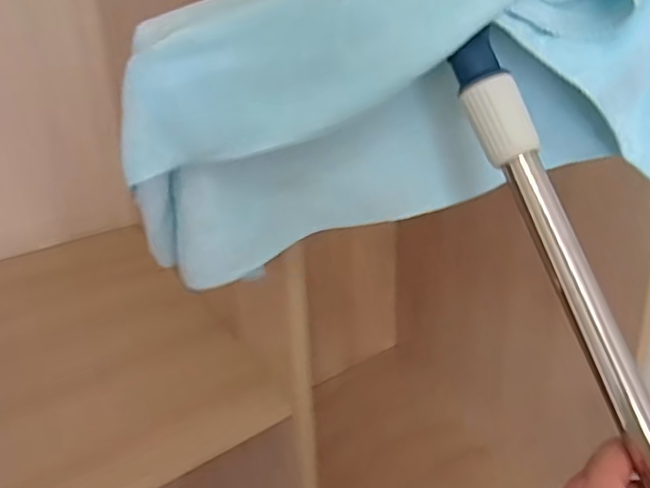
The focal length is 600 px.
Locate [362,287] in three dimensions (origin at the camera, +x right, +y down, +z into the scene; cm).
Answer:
(8.7, 9.1, 133.4)

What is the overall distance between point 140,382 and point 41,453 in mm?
170

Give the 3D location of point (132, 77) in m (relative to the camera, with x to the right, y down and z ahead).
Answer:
(-0.099, -0.088, 0.328)

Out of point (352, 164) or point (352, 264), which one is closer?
point (352, 164)

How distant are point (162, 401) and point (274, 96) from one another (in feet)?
2.892

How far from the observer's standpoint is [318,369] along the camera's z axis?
1.358 m

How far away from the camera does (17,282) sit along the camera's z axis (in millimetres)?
1031

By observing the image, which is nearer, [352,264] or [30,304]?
[30,304]

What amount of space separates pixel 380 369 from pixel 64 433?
635 mm

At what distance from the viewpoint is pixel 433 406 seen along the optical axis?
4.147 ft

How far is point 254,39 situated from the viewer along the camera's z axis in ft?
1.054

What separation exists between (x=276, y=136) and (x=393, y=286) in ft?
3.502

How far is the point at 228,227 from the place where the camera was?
0.397m

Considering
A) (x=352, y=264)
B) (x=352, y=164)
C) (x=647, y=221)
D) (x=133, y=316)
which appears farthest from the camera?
(x=352, y=264)

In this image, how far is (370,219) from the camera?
1.341ft

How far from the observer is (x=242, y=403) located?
3.806 feet

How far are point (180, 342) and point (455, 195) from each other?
837 mm

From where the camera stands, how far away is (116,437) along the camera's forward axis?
105.4 cm

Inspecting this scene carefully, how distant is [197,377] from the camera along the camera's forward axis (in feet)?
3.774

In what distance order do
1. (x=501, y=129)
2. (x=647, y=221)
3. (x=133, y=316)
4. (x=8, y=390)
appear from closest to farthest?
(x=501, y=129) < (x=647, y=221) < (x=8, y=390) < (x=133, y=316)

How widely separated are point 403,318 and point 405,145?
1014 mm

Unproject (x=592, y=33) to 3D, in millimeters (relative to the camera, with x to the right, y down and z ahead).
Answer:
(155, -122, 321)

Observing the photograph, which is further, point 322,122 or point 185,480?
point 185,480
